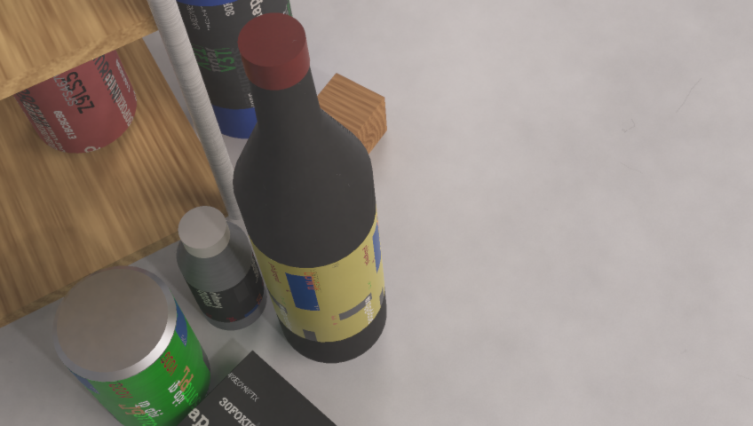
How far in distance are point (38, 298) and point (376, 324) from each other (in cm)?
24.3

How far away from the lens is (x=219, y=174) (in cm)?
67.2

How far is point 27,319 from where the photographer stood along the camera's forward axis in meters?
0.698

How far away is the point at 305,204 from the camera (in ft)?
1.623

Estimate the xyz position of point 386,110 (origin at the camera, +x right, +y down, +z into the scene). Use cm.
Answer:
(0.8, -8.1, 77.1)

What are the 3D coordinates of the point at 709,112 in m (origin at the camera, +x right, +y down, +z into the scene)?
(0.258, -0.078, 0.754)

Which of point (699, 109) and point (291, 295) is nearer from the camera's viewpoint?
point (291, 295)

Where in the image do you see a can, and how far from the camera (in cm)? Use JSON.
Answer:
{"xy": [131, 347], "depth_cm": 56.4}

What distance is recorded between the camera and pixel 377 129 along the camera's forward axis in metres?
0.742

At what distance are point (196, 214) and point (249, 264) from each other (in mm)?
51

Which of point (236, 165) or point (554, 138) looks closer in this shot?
point (236, 165)

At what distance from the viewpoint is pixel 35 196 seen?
73.3 centimetres

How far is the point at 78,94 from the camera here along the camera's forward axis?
687 mm

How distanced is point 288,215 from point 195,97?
0.135 metres

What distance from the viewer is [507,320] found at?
679 mm

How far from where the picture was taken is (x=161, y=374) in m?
0.581

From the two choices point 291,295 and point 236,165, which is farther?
point 291,295

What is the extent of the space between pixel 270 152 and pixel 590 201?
322 mm
